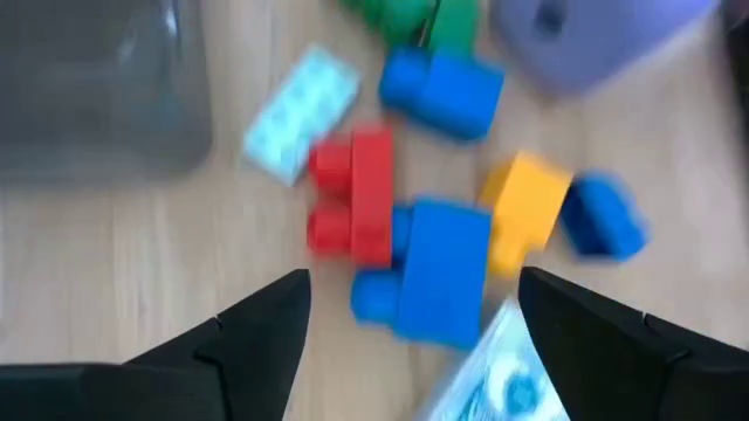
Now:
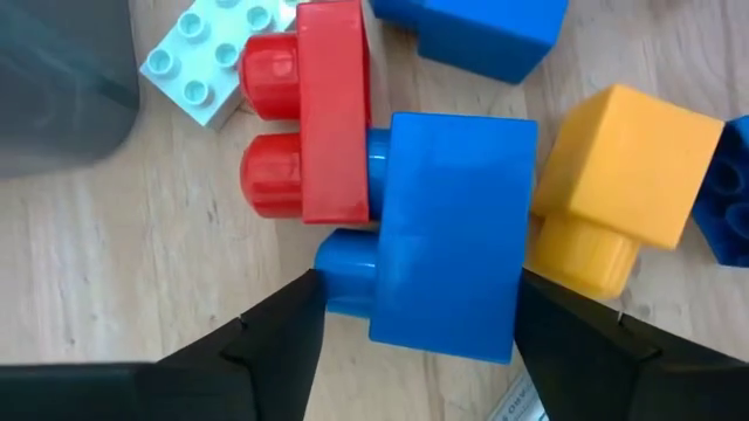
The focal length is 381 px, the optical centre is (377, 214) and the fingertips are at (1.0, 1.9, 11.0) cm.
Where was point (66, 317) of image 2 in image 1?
[140, 296]
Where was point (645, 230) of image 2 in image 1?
[531, 229]
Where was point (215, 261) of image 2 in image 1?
[263, 260]
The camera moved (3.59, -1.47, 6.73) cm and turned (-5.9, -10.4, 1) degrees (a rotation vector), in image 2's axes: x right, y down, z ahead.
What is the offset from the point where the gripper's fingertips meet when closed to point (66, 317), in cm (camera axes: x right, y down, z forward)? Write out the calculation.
In image 1: (140, 296)
Lens distortion: small
Without the rotation = (140, 296) rotated by (5.9, 10.4, -1) degrees = (231, 253)
Shift in x = 231 - 66 = 165 px
Pixels from centre = 231 - 377 = -146 px
Depth = (focal length * move right - pixels from centre * move ahead) / shift = (381 * 3.59 - (-146) * 6.73) / 165 = (1367.79 - (-982.58)) / 165 = 2350.37 / 165 = 14.2 cm
Right of the camera: about -11.8 cm
Down from the camera: about 3.9 cm
Offset = (right, down, depth) - fingertips = (-11.8, 3.9, 14.2) - (1.0, 1.9, 11.0) = (-12.8, 2.0, 3.2) cm
Between the fingers? no
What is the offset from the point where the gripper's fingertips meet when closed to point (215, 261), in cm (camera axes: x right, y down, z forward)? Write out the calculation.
In image 1: (263, 260)
Lens distortion: small
Without the rotation = (263, 260) rotated by (5.9, 10.4, -1) degrees = (336, 221)
Shift in x = 336 - 215 = 121 px
Pixels from centre = 336 - 377 = -41 px
Depth = (focal length * move right - pixels from centre * move ahead) / shift = (381 * 3.59 - (-41) * 6.73) / 121 = (1367.79 - (-275.93)) / 121 = 1643.72 / 121 = 13.6 cm
Right of the camera = (x - centre x) * depth / focal length = (215 - 377) * 13.6 / 381 = -5.8 cm
Down from the camera = (y - centre y) * depth / focal length = (261 - 214) * 13.6 / 381 = 1.7 cm
Offset = (right, down, depth) - fingertips = (-5.8, 1.7, 13.6) - (1.0, 1.9, 11.0) = (-6.8, -0.2, 2.6) cm
Between the fingers? no
